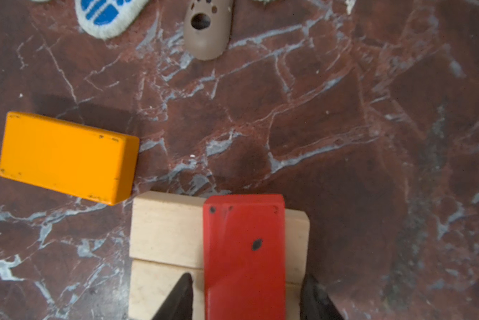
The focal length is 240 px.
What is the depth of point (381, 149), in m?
0.108
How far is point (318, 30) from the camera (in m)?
0.110
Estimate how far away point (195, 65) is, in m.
0.115
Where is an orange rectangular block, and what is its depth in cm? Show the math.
Position in the image: (78, 160)
Edge pixels: (2, 143), (134, 173)
Size in the image = √((134 − 2)² + (173 − 143)²) = 135 px
Real size ≈ 6.0 cm
Depth = focal length × real size / size in the image = 240 × 6.0 / 135 = 10.7 cm
